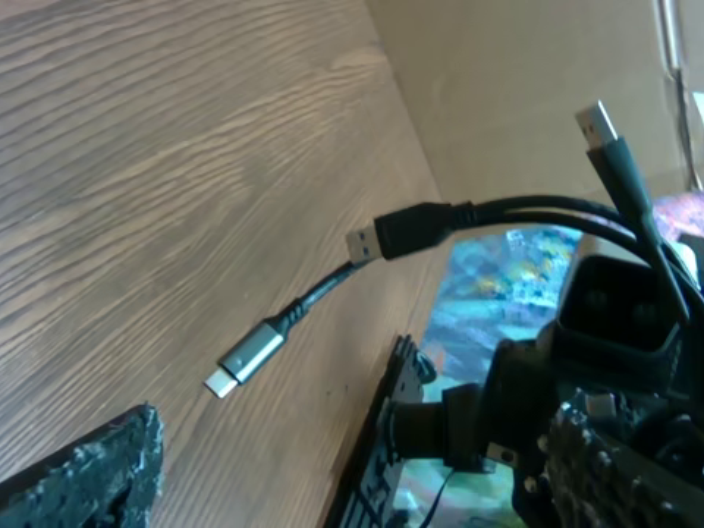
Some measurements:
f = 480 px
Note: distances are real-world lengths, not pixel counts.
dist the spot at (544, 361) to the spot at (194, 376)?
10 inches
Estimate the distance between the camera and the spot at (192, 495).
14 inches
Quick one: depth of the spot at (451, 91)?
35 inches
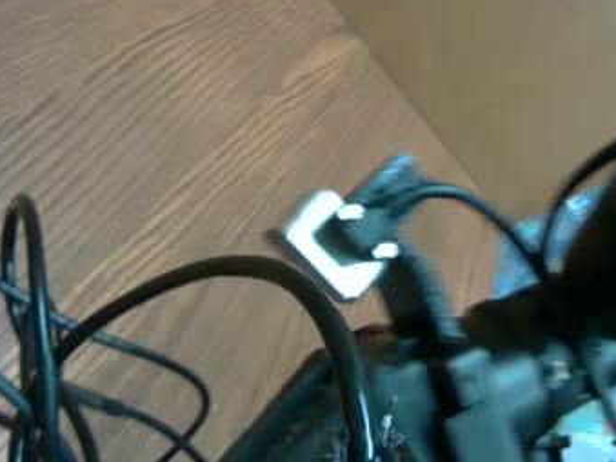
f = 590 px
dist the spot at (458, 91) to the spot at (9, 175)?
26 inches
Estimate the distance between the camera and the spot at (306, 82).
30 inches
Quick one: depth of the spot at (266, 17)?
30 inches
